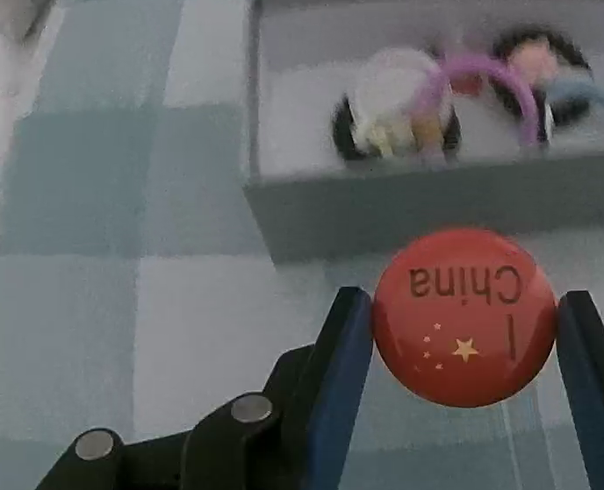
Query: What distance separates the spot at pixel (x=187, y=291) from the camera? No need to be exact.
Result: 20 cm.
Query: Depth to the point near (x=127, y=296), please. No need to be exact.
Result: 20 cm.
Query: What's the range from the camera to the spot at pixel (x=399, y=190)? No need to be exact.
Result: 16 cm.
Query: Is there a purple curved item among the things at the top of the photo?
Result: Yes, there is a purple curved item there.
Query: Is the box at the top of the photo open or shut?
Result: The box is open.
Query: Give me the depth of the spot at pixel (x=515, y=88). No need to be exact.
Result: 19 cm.
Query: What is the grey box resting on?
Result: The grey box is resting on a checkered cloth.
